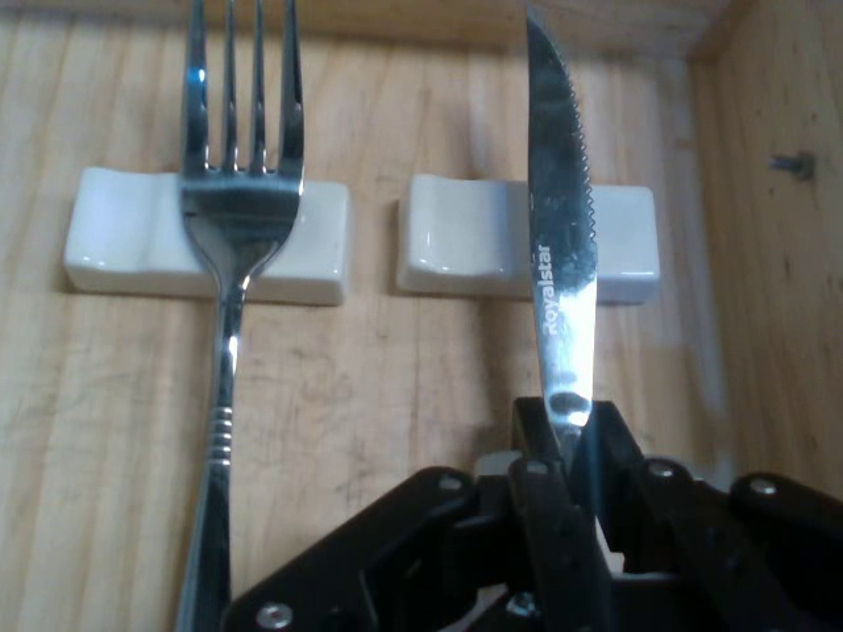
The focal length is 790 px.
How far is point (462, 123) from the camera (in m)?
0.259
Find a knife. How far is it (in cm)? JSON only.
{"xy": [563, 249], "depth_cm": 18.5}
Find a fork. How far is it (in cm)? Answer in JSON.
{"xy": [239, 211], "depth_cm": 21.7}
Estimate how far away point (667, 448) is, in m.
0.227
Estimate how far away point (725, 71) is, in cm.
26.1
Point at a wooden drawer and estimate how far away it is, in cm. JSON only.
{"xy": [361, 394], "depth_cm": 22.4}
